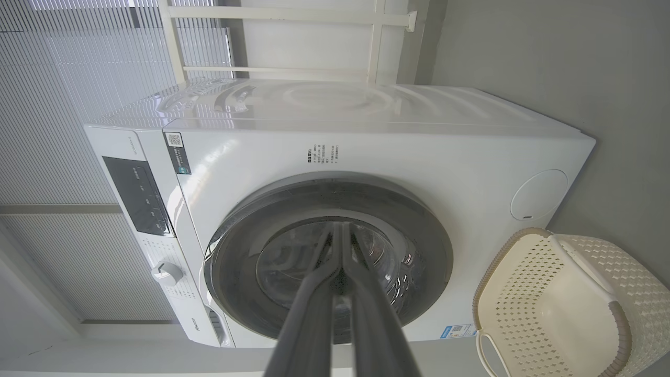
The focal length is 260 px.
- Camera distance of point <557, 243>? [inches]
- Roughly 13.8 in from the viewpoint.
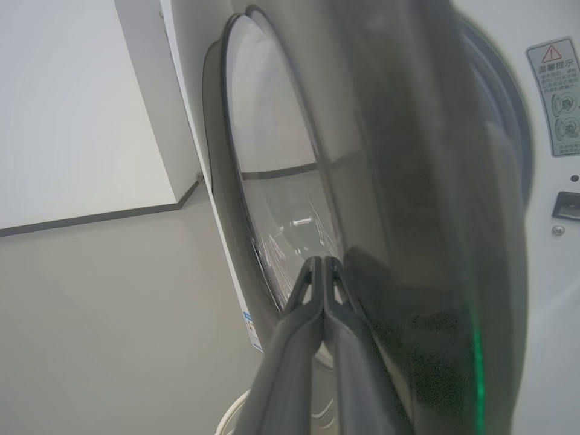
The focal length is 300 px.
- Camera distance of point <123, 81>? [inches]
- Roughly 56.7 in from the viewpoint.
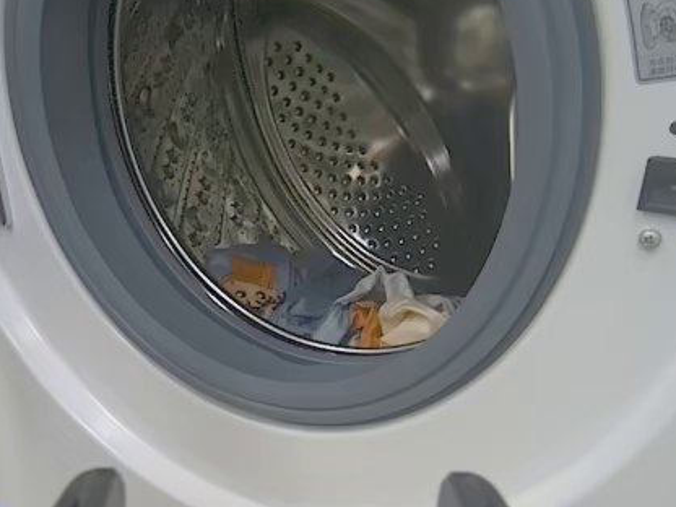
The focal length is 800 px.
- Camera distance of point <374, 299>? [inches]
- Roughly 22.2 in from the viewpoint.
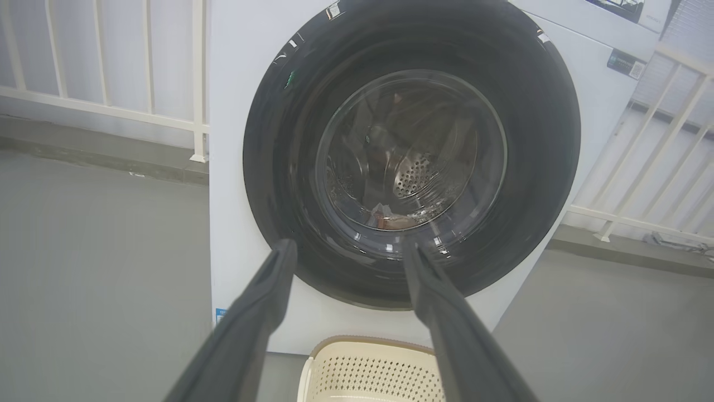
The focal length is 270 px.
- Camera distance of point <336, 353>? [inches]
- Roughly 19.1 in from the viewpoint.
